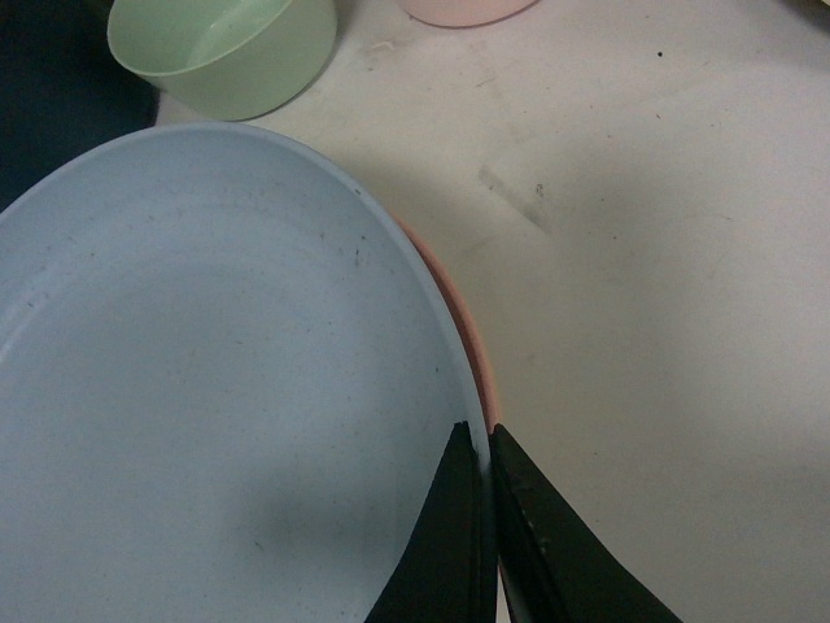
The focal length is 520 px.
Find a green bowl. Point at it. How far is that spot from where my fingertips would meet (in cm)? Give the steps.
Where the fingertips would meet: at (456, 434), depth: about 10.0 cm
Green bowl: at (235, 59), depth: about 22.6 cm
Ahead = object depth - fingertip depth = 22.6 - 10.0 = 12.6 cm
Right of the fingertips: about -8.7 cm
Down from the fingertips: about -13.7 cm
Straight-line distance = sqrt(ahead^2 + right^2 + down^2) = sqrt(12.6^2 + (-8.7)^2 + (-13.7)^2) = 20.5 cm
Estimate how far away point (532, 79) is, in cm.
22.4
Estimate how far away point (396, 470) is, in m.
0.12
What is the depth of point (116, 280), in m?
0.17
